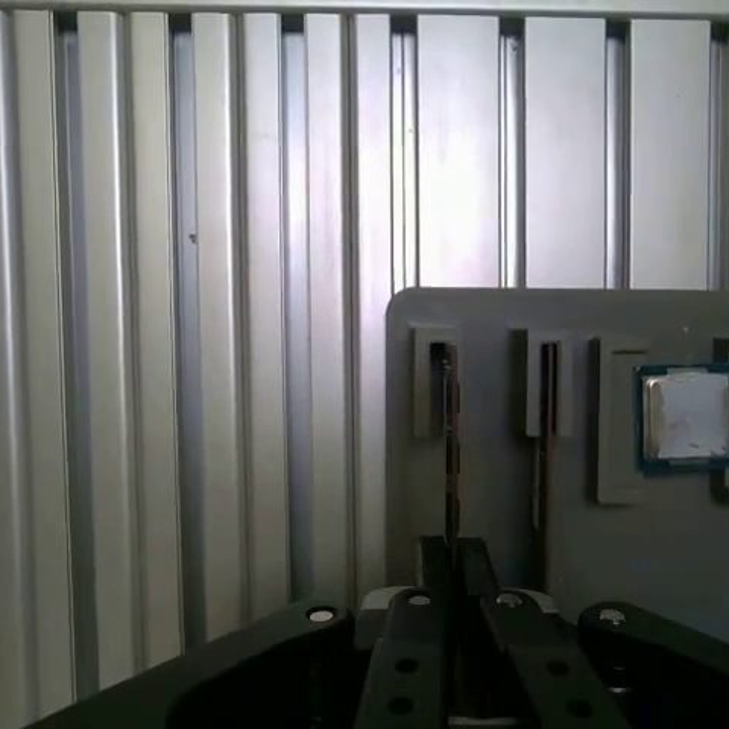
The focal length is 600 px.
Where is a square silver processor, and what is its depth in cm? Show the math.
Position in the image: (688, 403)
Edges: (687, 369), (687, 460)
Apparent span = 460 - 369 = 91 px
Actual span ≈ 3.1 cm
Depth = focal length · actual span / apparent span = 600 · 3.1 / 91 = 20.4 cm
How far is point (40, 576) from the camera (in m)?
0.216
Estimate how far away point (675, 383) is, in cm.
20.3
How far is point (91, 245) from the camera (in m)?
0.211
